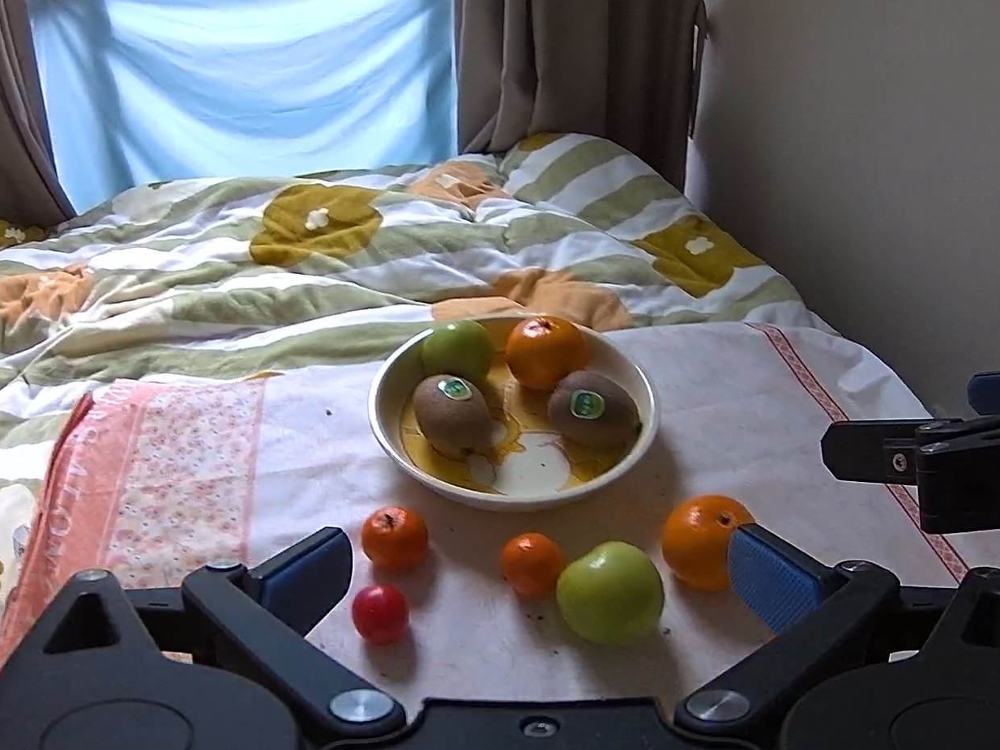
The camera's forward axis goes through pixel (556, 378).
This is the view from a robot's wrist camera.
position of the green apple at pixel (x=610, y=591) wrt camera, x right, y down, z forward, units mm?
[36, 99, 292]
